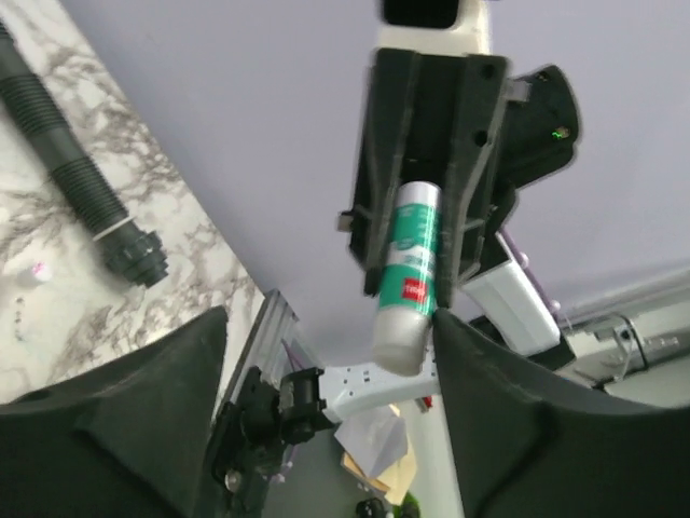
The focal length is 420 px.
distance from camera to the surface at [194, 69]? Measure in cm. 66.5 centimetres
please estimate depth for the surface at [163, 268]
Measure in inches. 20.2 inches
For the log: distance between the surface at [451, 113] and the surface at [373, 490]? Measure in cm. 89.4 centimetres
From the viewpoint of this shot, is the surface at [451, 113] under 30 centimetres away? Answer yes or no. yes
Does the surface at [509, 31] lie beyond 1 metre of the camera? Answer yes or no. no
